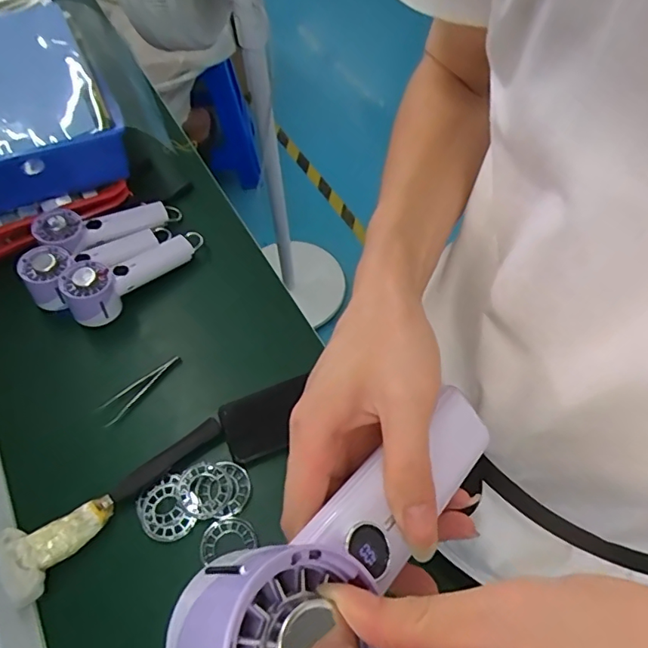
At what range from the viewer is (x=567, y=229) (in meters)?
0.210

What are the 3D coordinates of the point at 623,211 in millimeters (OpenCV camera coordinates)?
(110, -42, 189)

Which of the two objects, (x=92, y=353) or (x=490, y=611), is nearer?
(x=490, y=611)

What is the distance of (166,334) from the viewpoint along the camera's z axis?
26.40 inches

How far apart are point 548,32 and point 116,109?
70.6 cm

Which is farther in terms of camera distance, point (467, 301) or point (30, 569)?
point (30, 569)

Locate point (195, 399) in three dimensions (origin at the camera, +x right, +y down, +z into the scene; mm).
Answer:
(-156, 92, 625)

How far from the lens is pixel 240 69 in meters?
1.912

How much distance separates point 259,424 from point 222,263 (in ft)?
0.805

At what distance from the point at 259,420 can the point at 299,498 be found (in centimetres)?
38.4

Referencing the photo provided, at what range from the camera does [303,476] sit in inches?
8.85

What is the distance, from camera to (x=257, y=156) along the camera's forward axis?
1.849 m

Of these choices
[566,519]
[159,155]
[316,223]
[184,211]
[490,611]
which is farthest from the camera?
[316,223]

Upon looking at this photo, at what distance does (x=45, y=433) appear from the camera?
583 mm

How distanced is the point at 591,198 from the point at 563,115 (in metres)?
0.034

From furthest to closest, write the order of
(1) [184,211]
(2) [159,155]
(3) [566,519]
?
(2) [159,155], (1) [184,211], (3) [566,519]

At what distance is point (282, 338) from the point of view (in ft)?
2.130

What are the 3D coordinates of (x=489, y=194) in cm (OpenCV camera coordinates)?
(10.3, -8.1, 31.9)

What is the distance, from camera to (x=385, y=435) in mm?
220

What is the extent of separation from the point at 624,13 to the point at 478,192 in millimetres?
168

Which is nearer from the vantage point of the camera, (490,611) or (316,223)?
(490,611)

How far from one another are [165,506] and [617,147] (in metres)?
0.530

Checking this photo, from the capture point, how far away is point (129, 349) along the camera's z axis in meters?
0.668
